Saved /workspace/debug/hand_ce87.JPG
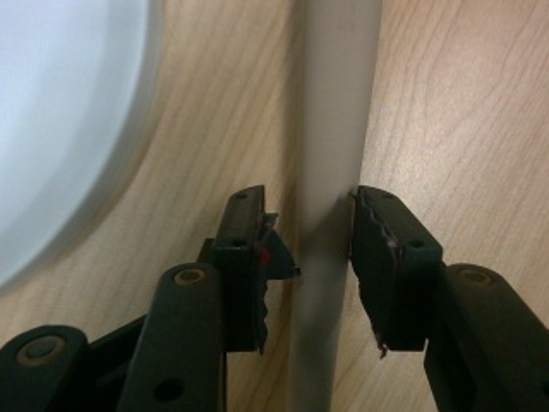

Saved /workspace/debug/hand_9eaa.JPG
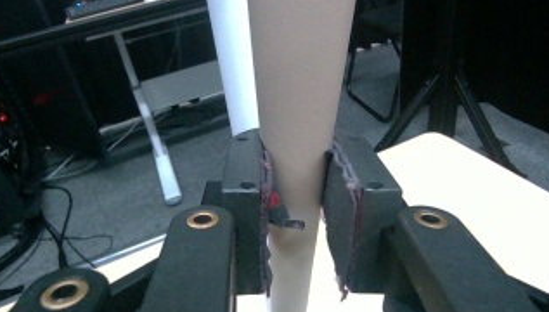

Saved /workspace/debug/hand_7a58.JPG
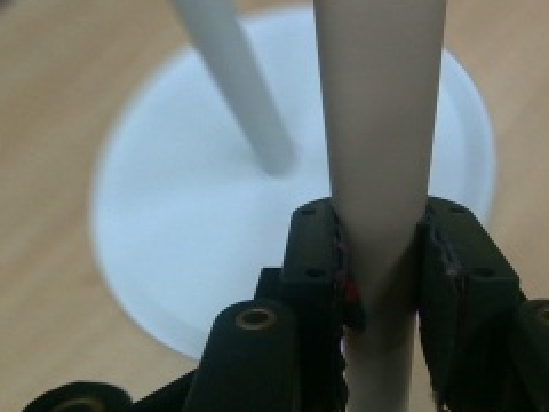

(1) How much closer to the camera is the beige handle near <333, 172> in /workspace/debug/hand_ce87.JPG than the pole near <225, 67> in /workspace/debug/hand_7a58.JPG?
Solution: 9.7 cm.
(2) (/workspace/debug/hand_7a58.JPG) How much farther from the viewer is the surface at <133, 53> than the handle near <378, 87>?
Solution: 26.5 cm.
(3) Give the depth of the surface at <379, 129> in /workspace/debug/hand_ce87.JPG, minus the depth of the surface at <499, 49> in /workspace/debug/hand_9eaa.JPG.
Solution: -124.4 cm.
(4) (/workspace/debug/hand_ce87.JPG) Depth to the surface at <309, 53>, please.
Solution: 9.3 cm.
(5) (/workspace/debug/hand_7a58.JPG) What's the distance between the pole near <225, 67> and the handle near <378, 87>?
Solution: 12.7 cm.
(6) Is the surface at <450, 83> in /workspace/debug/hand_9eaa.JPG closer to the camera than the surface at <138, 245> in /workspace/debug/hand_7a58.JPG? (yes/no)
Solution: No.
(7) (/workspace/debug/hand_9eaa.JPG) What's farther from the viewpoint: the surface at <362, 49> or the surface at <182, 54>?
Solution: The surface at <362, 49>.
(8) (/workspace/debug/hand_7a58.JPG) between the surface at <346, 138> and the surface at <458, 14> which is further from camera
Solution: The surface at <458, 14>.
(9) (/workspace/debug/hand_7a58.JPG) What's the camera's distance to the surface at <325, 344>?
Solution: 7.8 cm.
